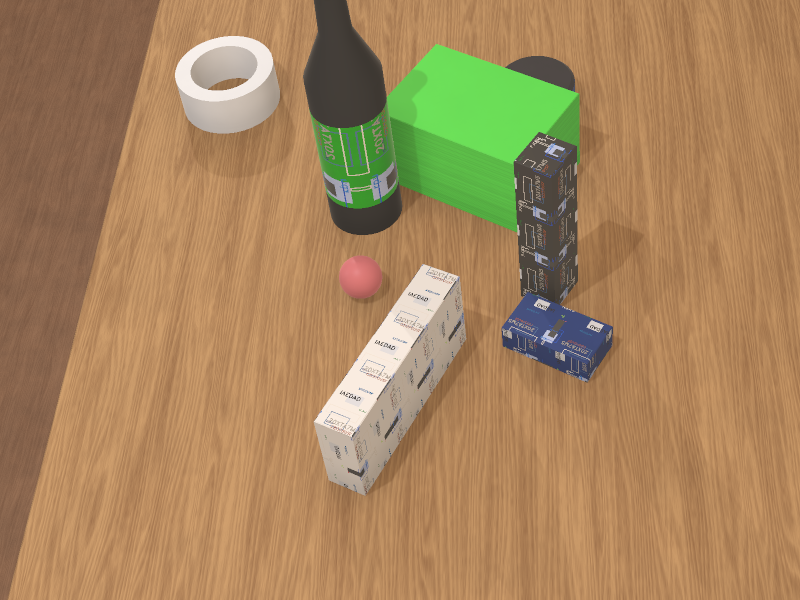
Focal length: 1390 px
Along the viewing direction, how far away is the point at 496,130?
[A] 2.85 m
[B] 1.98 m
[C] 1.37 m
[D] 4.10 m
C
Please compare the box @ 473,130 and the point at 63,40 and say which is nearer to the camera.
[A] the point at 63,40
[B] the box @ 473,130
B
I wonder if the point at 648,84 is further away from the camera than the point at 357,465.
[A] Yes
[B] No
A
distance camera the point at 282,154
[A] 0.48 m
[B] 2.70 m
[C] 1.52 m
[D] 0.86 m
C
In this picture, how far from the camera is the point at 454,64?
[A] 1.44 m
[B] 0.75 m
A
